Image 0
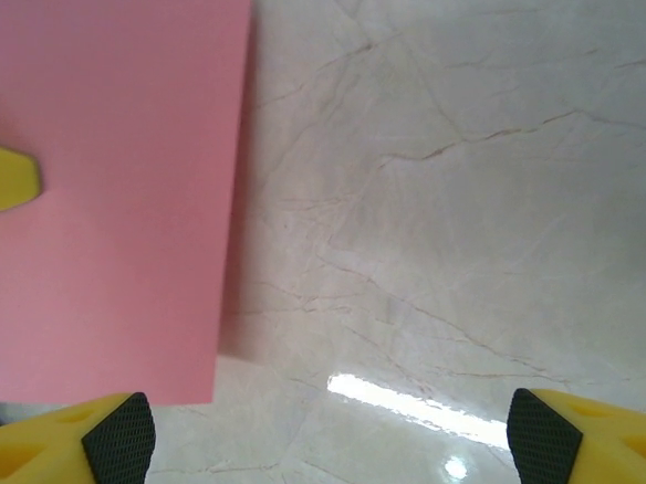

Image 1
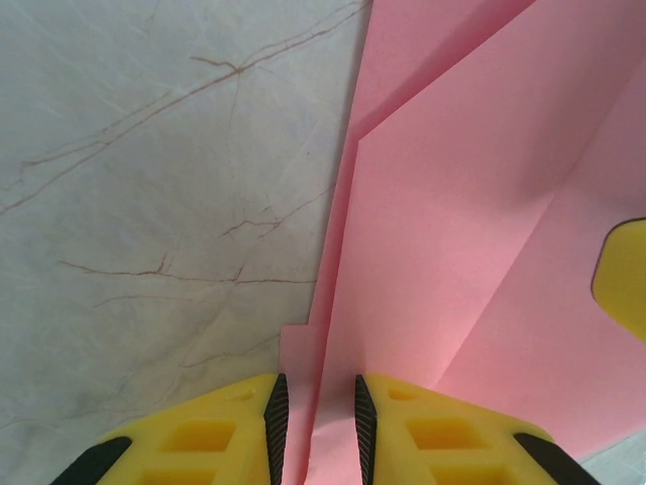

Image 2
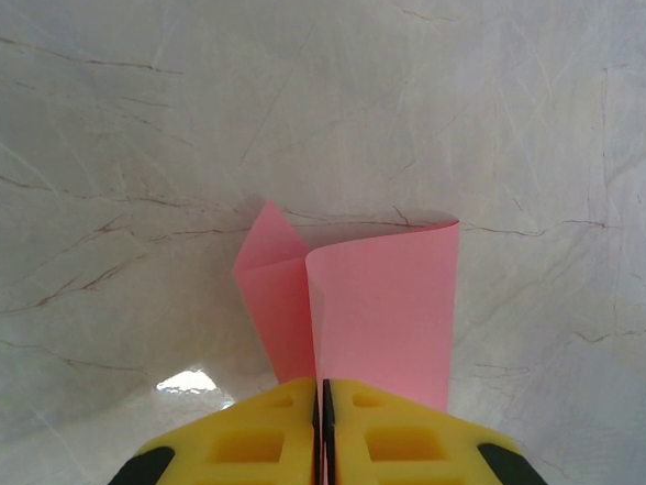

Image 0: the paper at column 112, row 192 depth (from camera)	174 mm
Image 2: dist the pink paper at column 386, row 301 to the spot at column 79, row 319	77 mm
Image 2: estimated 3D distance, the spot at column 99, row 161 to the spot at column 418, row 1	83 mm
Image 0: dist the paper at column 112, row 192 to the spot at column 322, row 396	125 mm
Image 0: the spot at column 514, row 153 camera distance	147 mm
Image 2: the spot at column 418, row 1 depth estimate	106 mm
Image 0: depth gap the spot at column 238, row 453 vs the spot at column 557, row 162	89 mm
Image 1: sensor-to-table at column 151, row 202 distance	71 mm
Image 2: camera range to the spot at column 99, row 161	82 mm
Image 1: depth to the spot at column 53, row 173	64 mm
